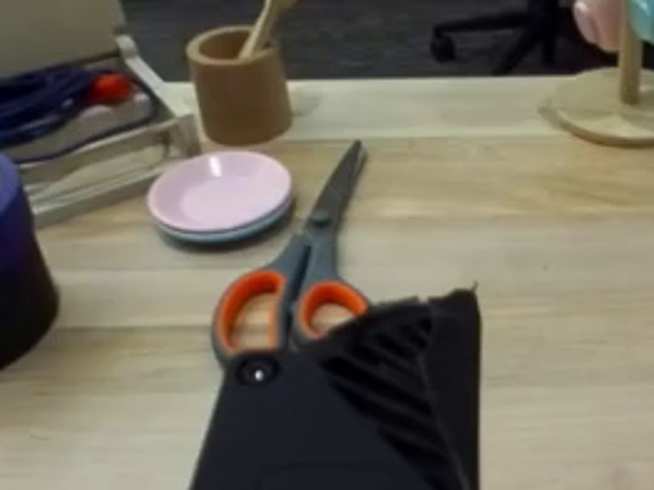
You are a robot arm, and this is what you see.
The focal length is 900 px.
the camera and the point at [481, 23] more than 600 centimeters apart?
no
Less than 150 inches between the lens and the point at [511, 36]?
yes
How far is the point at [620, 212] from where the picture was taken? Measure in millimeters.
~499 millimeters
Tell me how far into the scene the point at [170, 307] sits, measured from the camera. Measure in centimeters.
~47.8 centimeters
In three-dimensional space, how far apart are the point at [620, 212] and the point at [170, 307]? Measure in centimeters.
~25.0 centimeters
